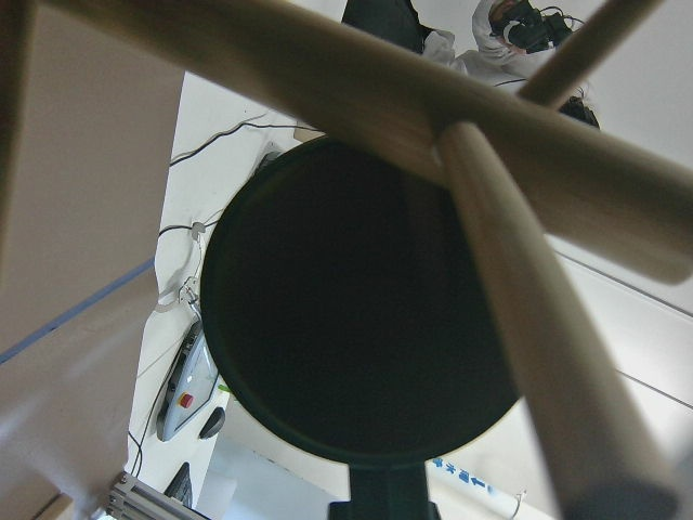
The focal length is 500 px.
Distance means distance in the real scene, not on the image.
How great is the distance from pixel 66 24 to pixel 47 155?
3.21 inches

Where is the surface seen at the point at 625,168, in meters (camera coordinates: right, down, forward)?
(0.051, -0.017, 0.092)

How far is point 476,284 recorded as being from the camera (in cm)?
13.6

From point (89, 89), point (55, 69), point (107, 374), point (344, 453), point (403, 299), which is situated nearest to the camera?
point (344, 453)

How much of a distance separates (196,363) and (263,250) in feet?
3.189

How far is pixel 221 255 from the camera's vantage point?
0.424 ft

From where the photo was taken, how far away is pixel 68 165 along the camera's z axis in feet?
1.128

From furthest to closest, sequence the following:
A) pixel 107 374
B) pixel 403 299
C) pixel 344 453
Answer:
pixel 107 374, pixel 403 299, pixel 344 453

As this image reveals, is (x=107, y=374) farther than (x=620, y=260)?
Yes

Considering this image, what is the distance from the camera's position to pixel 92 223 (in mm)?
398

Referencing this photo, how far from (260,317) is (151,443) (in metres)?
1.106

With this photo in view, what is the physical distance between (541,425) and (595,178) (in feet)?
0.194

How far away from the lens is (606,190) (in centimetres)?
9.2

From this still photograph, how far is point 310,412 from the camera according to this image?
0.140 m

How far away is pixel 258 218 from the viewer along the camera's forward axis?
13.3 centimetres

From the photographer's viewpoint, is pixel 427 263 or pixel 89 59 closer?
pixel 427 263

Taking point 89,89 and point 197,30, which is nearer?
point 197,30

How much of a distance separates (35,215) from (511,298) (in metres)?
0.361

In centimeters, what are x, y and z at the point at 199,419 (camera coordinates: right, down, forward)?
(-40.9, 43.6, 140.0)

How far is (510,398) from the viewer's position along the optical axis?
129 millimetres

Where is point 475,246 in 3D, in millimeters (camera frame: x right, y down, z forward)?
(18, -2, 71)

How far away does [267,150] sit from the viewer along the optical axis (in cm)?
96.5
